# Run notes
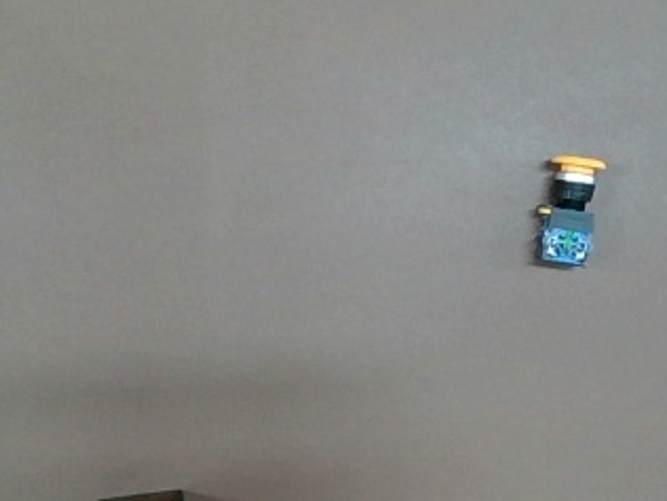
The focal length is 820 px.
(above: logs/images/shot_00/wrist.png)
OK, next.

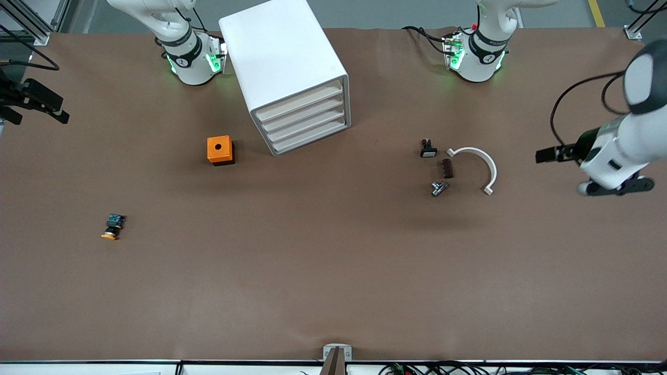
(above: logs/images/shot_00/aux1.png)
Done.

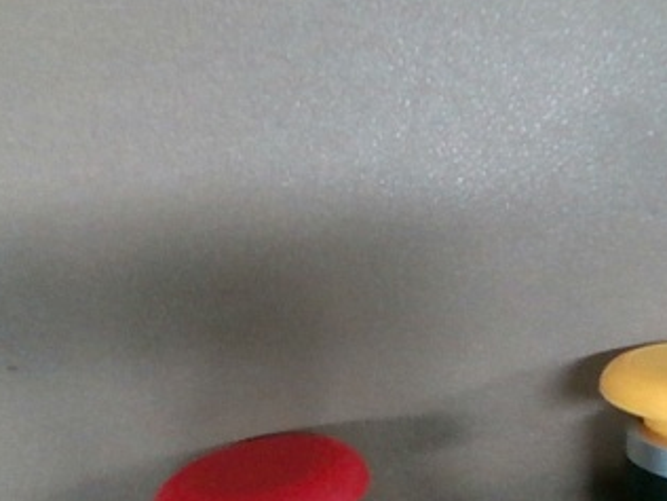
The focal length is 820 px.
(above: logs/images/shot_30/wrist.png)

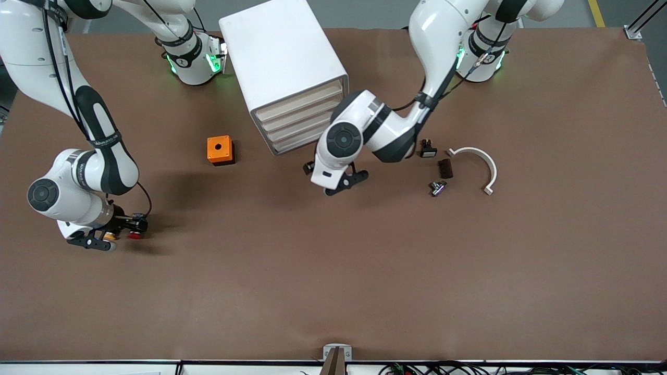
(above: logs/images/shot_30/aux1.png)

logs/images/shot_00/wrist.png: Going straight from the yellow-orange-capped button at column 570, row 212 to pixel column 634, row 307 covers ninety-six millimetres.
